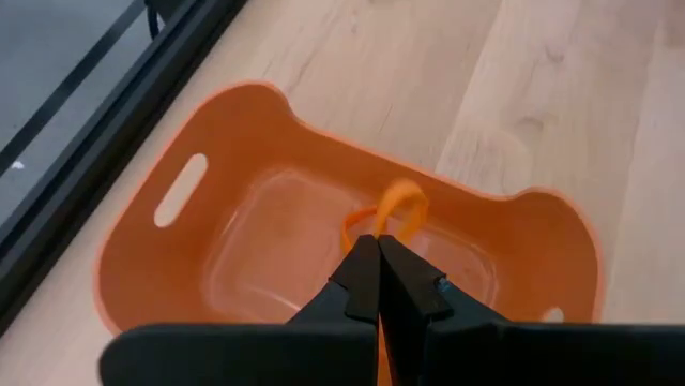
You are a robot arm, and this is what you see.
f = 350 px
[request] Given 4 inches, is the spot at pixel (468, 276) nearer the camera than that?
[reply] nope
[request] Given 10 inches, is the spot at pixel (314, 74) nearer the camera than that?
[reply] yep
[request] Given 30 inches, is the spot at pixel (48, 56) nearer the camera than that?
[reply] nope
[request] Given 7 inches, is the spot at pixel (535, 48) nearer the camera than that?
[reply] nope
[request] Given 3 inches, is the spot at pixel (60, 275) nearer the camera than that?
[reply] nope
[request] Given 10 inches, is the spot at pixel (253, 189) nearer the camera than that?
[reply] yep
